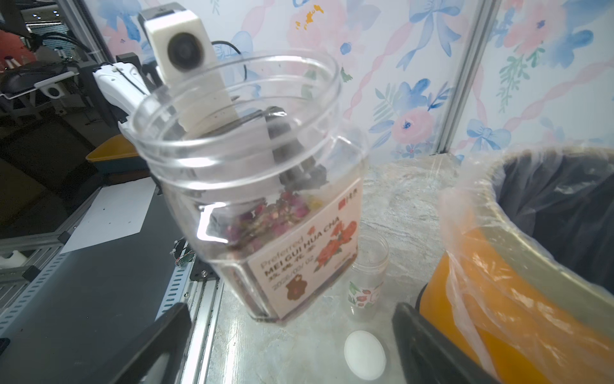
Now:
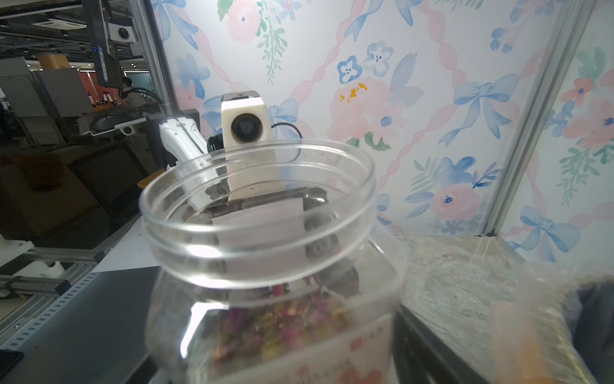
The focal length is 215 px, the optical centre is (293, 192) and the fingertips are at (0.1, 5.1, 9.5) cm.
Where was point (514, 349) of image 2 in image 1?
[455, 218]
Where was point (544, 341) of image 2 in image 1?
[476, 205]
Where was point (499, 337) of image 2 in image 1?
[444, 214]
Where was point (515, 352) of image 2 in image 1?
[456, 220]
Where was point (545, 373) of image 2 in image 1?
[476, 226]
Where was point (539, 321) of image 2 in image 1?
[473, 191]
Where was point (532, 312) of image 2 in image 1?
[469, 187]
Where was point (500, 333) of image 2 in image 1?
[445, 211]
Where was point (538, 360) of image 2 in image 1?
[471, 219]
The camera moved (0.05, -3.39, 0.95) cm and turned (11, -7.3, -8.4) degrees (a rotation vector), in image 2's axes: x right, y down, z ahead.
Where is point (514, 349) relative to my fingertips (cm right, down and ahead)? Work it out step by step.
Same point in image 1: (455, 218)
Lens distortion: small, but non-square pixels can throw off triangulation
Depth by eye ~ 18.3 cm
Right of the camera ~ 18.9 cm
Down from the camera ~ 12.5 cm
Offset = (right, down, depth) - fingertips = (18.9, 12.5, 18.3) - (0.1, 5.1, 9.5) = (18.8, 7.4, 8.8) cm
Would closing now pinch that exact spot? no
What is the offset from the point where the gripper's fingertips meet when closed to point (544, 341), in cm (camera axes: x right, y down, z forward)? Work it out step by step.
Same point in image 1: (476, 205)
Lens distortion: small, but non-square pixels can throw off triangulation
Depth by eye ~ 17.9 cm
Right of the camera ~ 20.9 cm
Down from the camera ~ 11.5 cm
Offset = (right, down, depth) - fingertips = (20.9, 11.5, 17.9) - (0.1, 5.1, 9.5) = (20.8, 6.4, 8.4) cm
Would closing now pinch that exact spot? no
